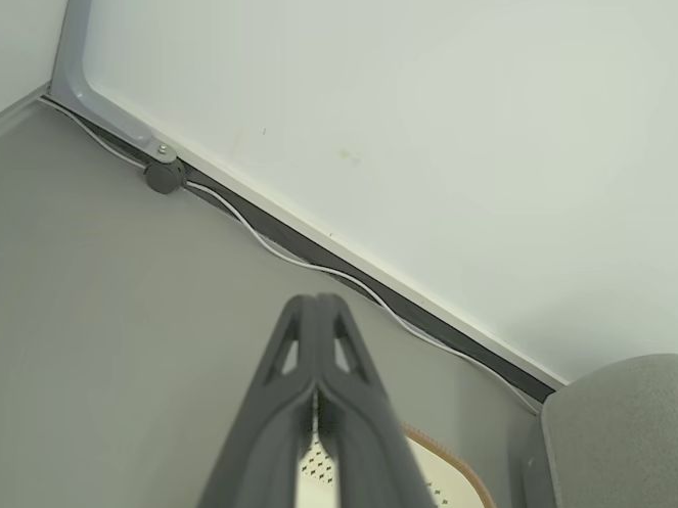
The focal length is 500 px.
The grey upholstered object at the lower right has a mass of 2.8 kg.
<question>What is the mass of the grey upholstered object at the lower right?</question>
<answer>2.8 kg</answer>
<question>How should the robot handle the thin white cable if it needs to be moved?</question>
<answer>It should grip the cable gently and lift it slowly without pulling it taut.</answer>
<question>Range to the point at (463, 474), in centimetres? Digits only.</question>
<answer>50.9</answer>
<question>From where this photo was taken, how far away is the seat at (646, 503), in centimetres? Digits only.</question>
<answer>52.1</answer>
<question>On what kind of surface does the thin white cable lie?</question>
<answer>A plain grey floor.</answer>
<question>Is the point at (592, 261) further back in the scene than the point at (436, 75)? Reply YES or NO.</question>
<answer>YES</answer>
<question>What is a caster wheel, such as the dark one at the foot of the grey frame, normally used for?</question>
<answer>It is normally used to allow furniture or equipment to be rolled across a floor.</answer>
